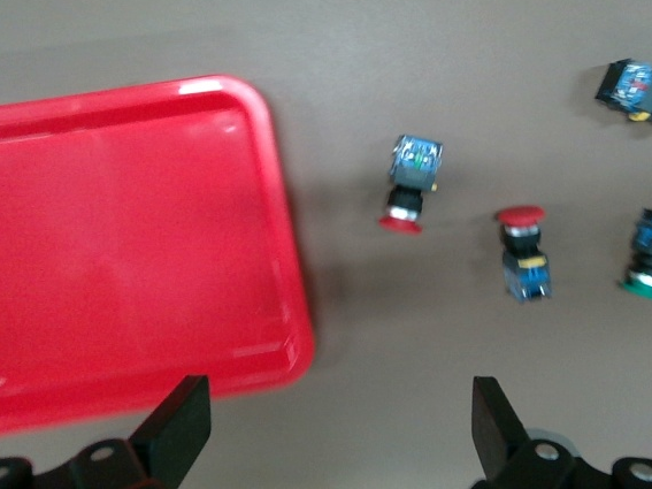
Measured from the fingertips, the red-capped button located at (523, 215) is 27.0cm away.
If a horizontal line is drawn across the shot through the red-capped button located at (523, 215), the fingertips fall below it.
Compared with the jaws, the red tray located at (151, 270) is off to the left.
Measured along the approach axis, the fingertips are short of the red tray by 22.4cm.
